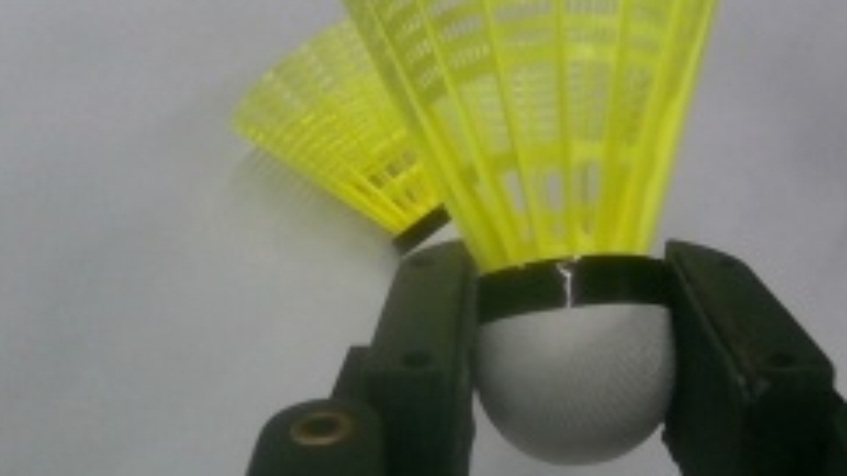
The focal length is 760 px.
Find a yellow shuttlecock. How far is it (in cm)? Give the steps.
Pixel: (316, 113)
Opposite edges: (285, 60), (372, 219)
Size in pixels = √((372 − 285)² + (219 − 60)²) = 181 px
Physical size ≈ 5.2 cm
Depth = focal length × physical size ÷ size in pixels = 760 × 5.2 ÷ 181 = 21.8 cm
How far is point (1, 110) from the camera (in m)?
0.231
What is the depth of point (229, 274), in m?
0.228
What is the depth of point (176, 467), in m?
0.199
